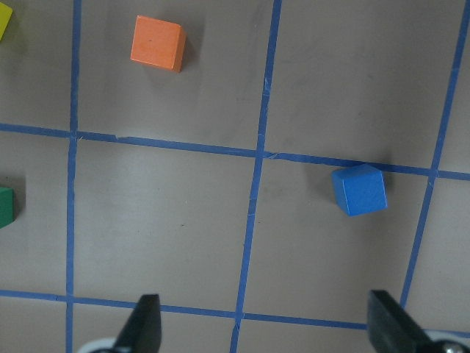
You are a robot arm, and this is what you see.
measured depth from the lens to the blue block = 0.414m
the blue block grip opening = 0.066m
